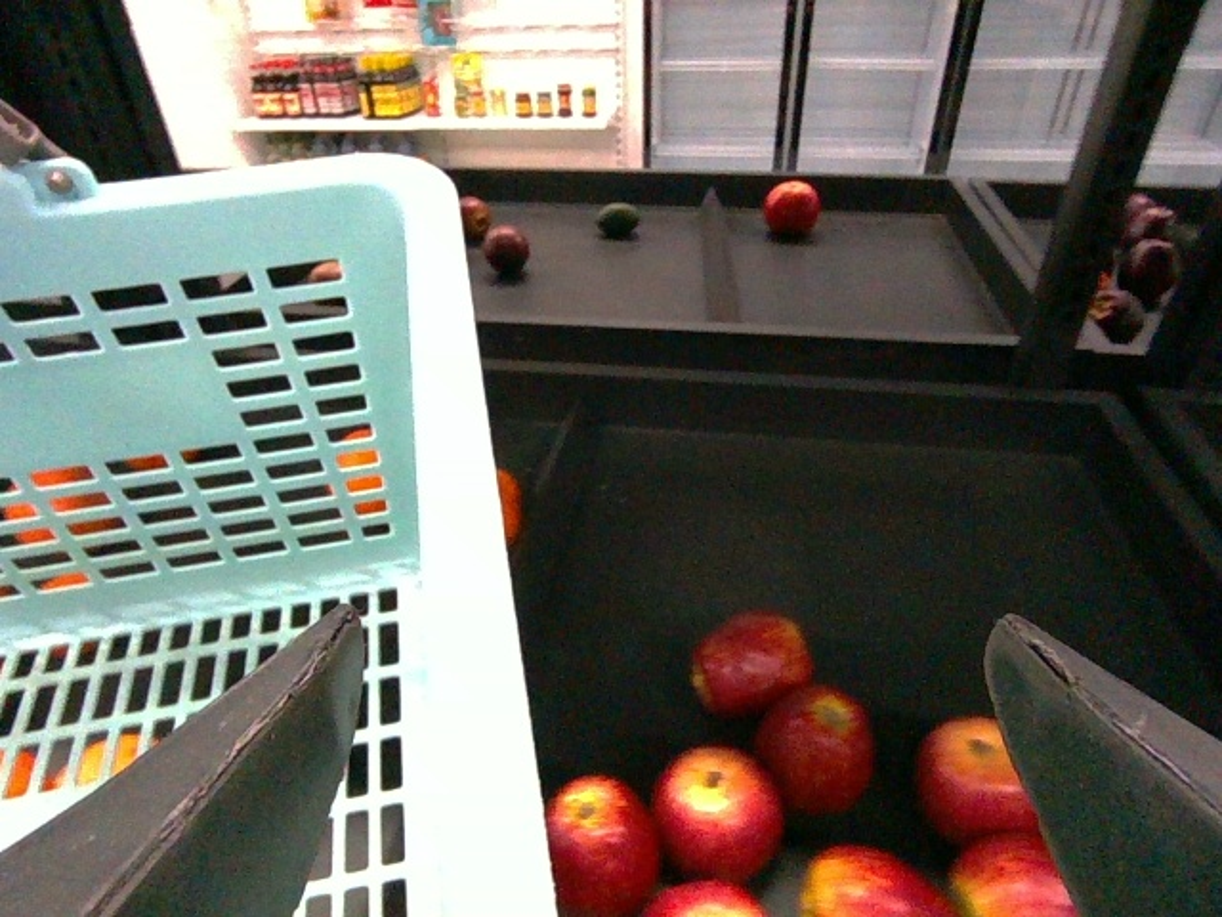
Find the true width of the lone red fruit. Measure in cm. 9.1 centimetres
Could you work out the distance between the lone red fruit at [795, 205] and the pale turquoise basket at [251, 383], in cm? 108.0 centimetres
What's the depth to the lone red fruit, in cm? 121.9 centimetres
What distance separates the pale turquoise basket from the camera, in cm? 31.4 centimetres
